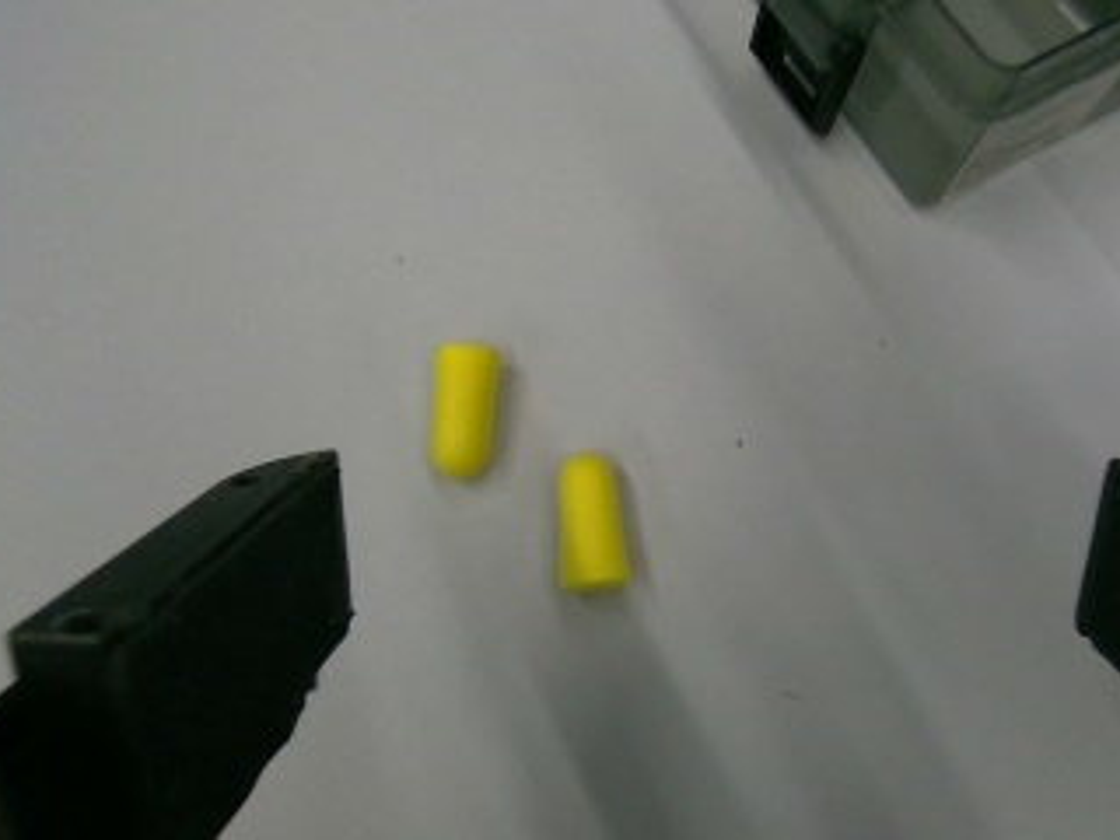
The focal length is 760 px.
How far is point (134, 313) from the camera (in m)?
0.158
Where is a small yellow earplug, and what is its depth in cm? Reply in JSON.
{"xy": [593, 533], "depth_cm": 13.4}
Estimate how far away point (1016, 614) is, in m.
0.136
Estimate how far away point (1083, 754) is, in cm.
12.9
